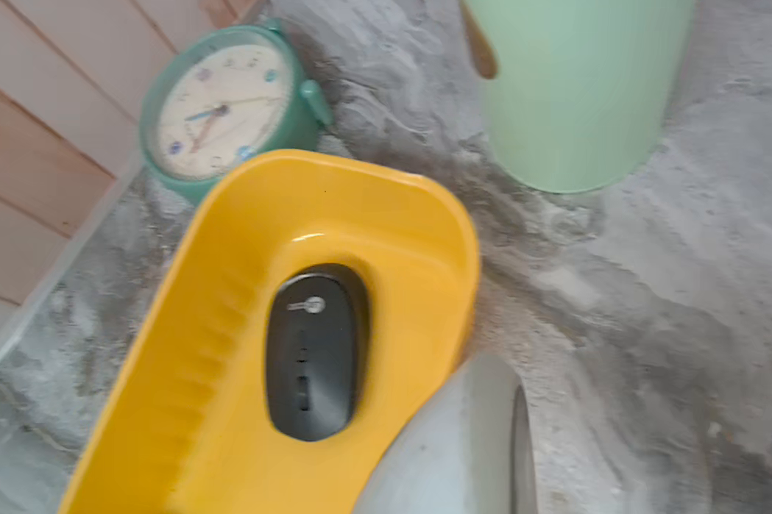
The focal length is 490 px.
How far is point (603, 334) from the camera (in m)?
0.265
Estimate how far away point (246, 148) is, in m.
0.327
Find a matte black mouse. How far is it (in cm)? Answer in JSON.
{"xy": [317, 326], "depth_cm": 28.2}
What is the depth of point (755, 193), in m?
0.266
